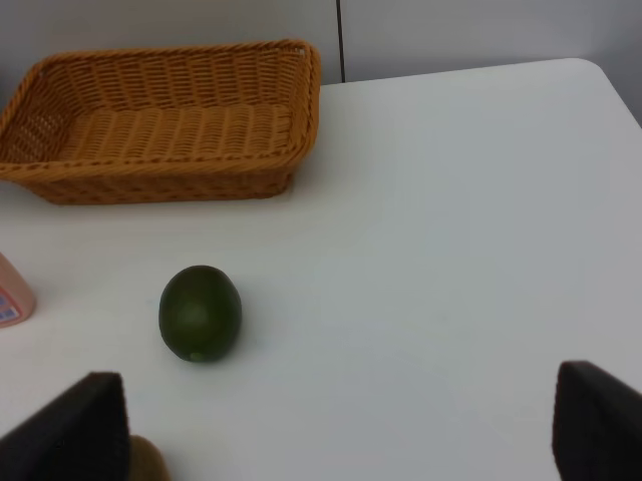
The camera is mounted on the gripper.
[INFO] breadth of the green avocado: 56 millimetres
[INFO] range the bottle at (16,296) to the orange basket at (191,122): 267 millimetres
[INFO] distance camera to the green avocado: 409 millimetres
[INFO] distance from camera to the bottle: 453 millimetres
